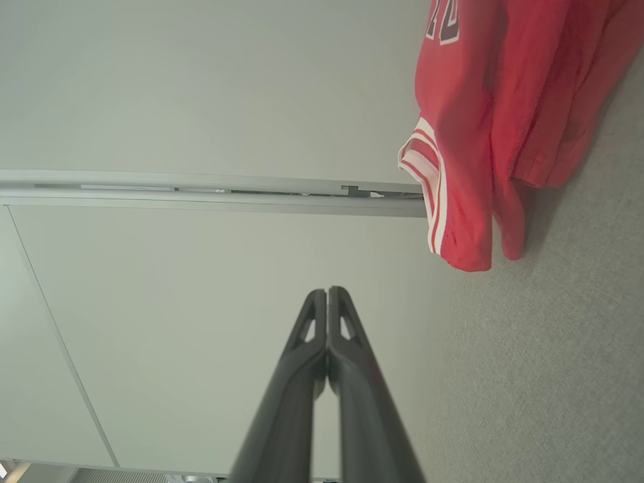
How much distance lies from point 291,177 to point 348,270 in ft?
0.806

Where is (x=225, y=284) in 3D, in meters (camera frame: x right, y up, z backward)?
(-0.223, -0.100, -0.769)

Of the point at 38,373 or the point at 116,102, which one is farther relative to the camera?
the point at 38,373

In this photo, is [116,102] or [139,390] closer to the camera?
[116,102]

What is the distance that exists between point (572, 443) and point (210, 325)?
30.14 inches

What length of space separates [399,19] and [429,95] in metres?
0.449

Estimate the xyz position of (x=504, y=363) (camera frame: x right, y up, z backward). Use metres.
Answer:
(0.151, -0.102, -0.272)

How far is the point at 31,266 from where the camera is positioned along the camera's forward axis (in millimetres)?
739

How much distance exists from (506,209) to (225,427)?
41.84 inches

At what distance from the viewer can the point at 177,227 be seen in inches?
27.62

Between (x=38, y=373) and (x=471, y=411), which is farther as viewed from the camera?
(x=38, y=373)

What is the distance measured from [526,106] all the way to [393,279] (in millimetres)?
621

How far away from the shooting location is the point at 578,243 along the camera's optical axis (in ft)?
0.615

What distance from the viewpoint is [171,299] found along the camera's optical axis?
2.560ft

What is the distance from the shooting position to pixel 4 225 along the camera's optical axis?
0.696 metres

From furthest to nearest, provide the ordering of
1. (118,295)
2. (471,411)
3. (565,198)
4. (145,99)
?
(118,295) > (145,99) > (471,411) > (565,198)

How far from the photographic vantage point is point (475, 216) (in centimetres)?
20.4

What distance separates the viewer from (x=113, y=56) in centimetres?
56.0

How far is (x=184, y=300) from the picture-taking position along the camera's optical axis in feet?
2.571

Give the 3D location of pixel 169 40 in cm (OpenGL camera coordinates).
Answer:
(-25.9, 34.1, -55.2)

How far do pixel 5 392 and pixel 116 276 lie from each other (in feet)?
1.976

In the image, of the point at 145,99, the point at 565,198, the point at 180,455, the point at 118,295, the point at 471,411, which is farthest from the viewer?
the point at 180,455

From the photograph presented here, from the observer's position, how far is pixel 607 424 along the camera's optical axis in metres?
0.162
